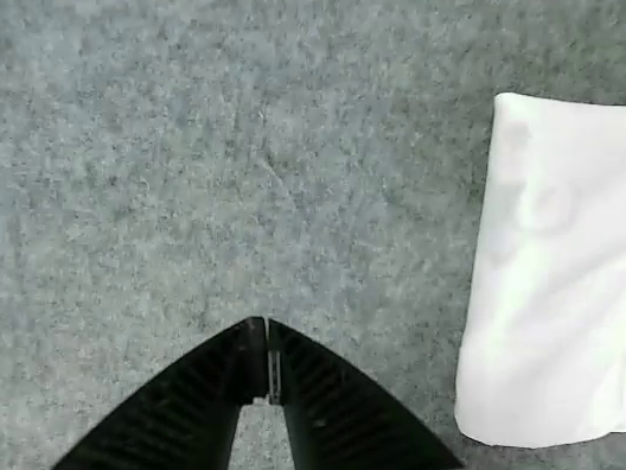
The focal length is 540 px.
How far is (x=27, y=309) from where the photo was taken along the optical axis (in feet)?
0.77

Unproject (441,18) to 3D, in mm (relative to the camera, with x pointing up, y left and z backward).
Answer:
(87, -52, -222)

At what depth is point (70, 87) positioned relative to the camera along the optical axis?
21.8 centimetres

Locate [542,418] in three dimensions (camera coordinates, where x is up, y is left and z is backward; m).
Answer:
(-0.088, -0.110, -0.264)

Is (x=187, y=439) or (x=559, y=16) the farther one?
(x=559, y=16)

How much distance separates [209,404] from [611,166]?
213mm

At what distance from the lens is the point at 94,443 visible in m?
0.09

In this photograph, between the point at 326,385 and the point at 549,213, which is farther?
the point at 549,213

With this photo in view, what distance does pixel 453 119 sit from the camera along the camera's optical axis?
23.1cm

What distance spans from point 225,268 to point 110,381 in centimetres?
7.5

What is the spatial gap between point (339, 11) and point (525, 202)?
0.370 ft

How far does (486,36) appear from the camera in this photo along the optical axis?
225 millimetres

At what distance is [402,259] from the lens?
24.1 cm

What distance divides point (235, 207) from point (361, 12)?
3.71 inches

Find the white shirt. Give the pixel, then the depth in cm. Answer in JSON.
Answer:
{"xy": [574, 275], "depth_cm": 24.9}

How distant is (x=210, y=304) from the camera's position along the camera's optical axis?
23.9 cm

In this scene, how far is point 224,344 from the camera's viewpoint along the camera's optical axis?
0.12 metres

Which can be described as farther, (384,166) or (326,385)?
(384,166)
